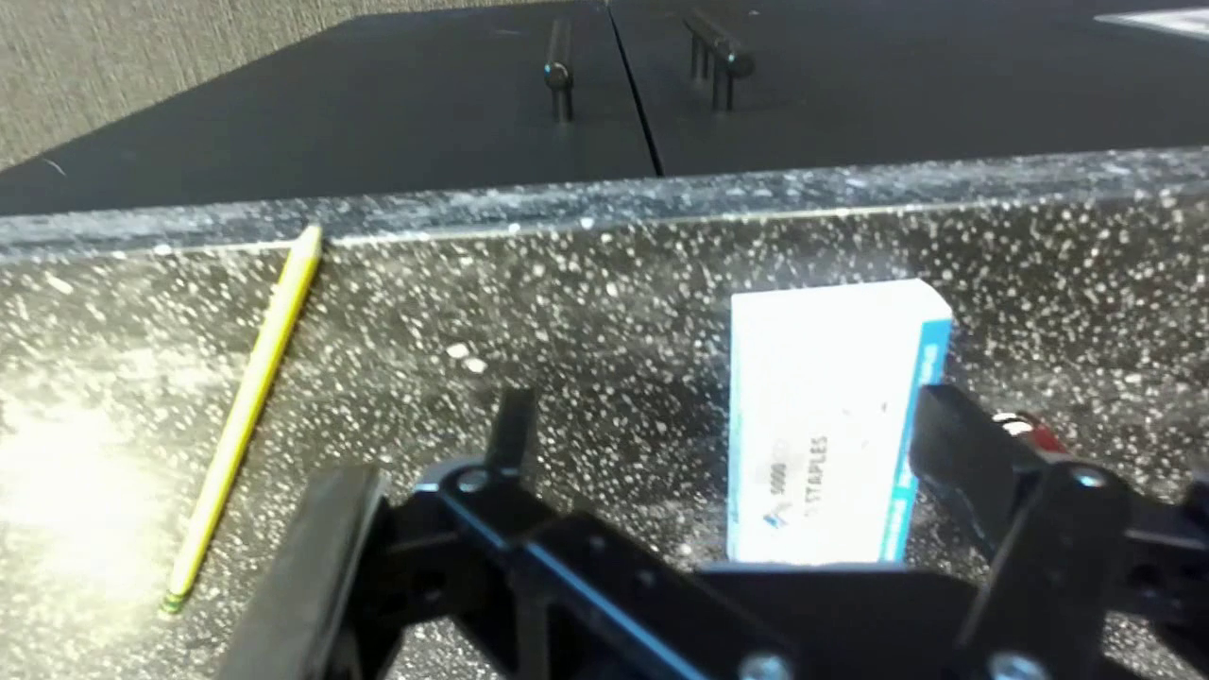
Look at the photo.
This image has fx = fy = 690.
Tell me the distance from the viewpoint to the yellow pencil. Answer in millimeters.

Its depth is about 198mm.

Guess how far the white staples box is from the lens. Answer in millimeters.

That's 202mm.

